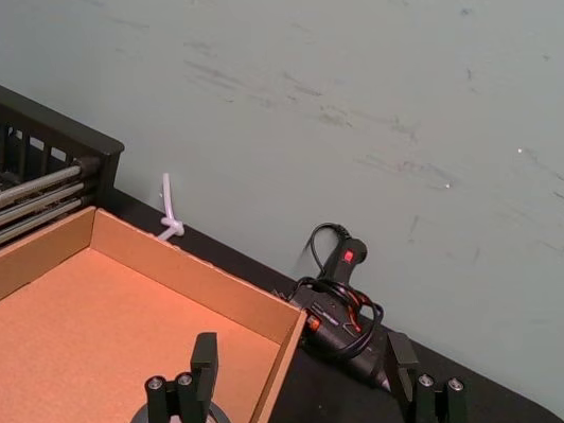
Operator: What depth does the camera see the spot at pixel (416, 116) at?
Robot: About 0.360 m from the camera.
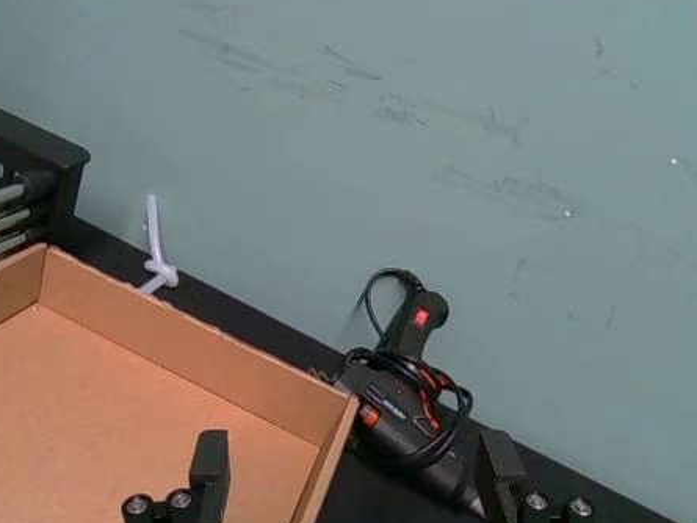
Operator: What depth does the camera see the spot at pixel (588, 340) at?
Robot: About 0.398 m from the camera.
